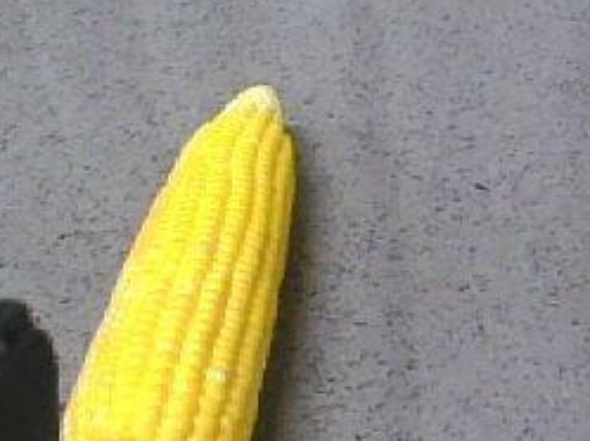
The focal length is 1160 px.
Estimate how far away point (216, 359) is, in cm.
32.3
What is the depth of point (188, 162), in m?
0.396
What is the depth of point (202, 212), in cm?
36.7
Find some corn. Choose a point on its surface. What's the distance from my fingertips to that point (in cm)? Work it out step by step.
Where the fingertips would meet: pixel (441, 376), depth: about 11.7 cm
Corn: pixel (159, 420), depth: about 30.4 cm
Forward = object depth - fingertip depth = 30.4 - 11.7 = 18.7 cm
Right of the fingertips: about -6.8 cm
Down from the fingertips: about 6.3 cm
Total distance = sqrt(forward^2 + right^2 + down^2) = sqrt(18.7^2 + (-6.8)^2 + 6.3^2) = 20.9 cm
